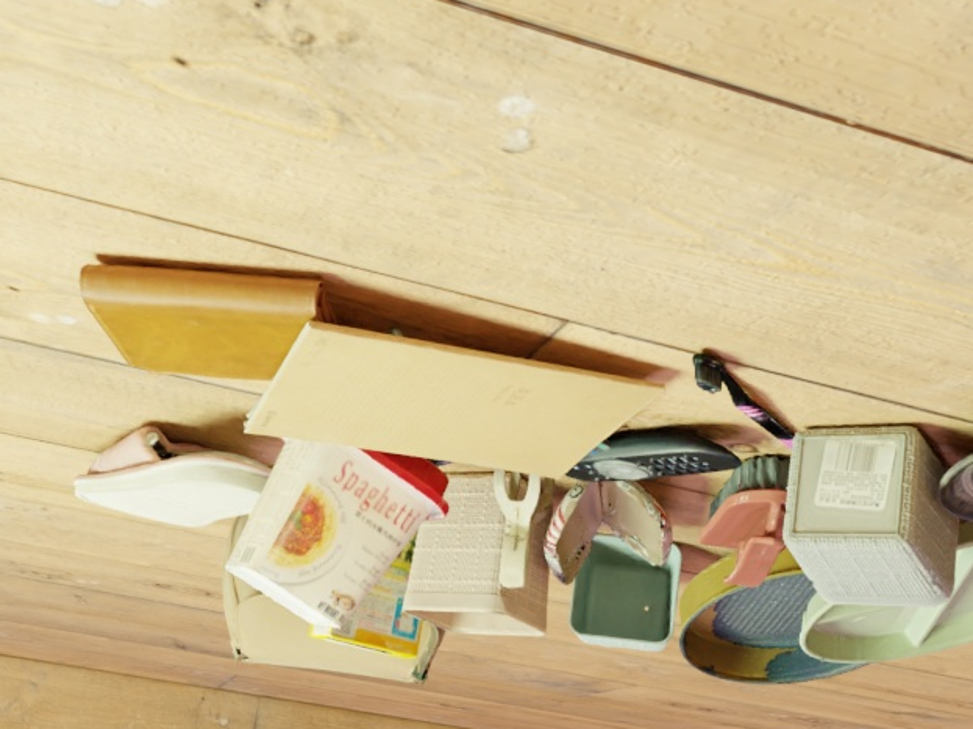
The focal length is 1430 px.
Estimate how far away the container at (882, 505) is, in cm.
90.7
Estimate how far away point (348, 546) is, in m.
0.902
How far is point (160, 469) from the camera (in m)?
1.075
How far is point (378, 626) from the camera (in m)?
1.171
